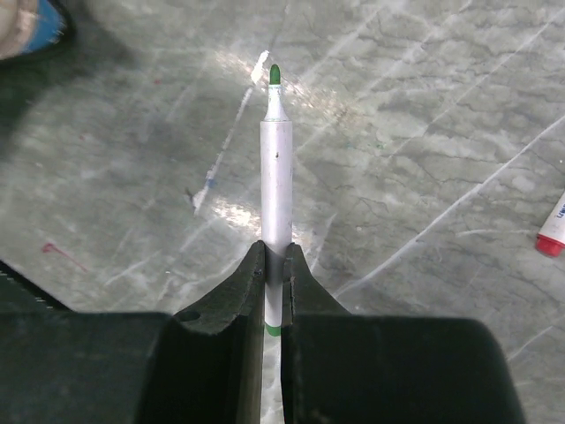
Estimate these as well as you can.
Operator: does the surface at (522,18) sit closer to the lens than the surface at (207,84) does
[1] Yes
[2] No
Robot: [1] Yes
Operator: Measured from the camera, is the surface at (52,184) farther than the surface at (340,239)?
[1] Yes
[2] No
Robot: [1] Yes
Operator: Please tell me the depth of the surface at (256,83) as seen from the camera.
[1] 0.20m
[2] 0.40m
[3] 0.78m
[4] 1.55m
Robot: [1] 0.20m
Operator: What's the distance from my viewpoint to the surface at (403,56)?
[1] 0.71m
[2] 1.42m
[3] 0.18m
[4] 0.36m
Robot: [3] 0.18m
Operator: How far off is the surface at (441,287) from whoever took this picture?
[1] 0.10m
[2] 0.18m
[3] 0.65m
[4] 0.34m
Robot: [2] 0.18m
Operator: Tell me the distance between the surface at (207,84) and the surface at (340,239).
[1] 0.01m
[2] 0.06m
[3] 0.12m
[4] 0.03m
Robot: [3] 0.12m
